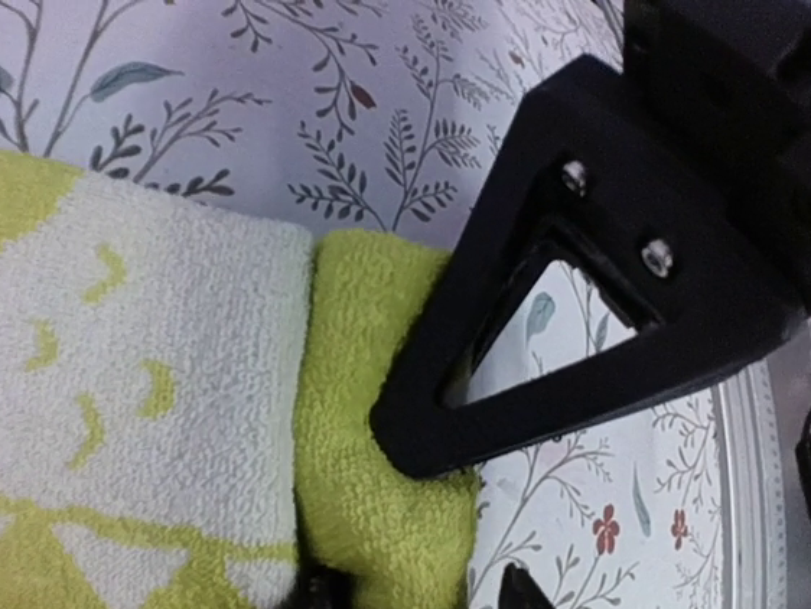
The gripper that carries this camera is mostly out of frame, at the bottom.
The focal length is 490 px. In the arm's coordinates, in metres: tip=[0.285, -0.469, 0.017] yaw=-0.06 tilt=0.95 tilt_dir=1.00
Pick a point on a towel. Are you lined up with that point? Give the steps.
Towel: at (390, 530)
Going straight down, the gripper lands at: (419, 588)
Gap right in the picture ~ -0.013 m
Gap up in the picture ~ 0.013 m
Picture right, in the arm's axes = (cos(yaw), sin(yaw)) = (cos(-0.06), sin(-0.06)) = (0.998, -0.060)
Picture up, in the arm's axes = (-sin(yaw), cos(yaw)) = (0.060, 0.998)
Move = gap right * picture right + gap up * picture up = -0.013 * (0.998, -0.060) + 0.013 * (0.060, 0.998) = (-0.012, 0.014) m
Target = tip + move = (0.285, -0.469) + (-0.012, 0.014) = (0.273, -0.455) m
Length of the move = sqrt((-0.012)**2 + 0.014**2) = 0.018 m
Lined up (within 0.02 m)? 0.018 < 0.02, so yes
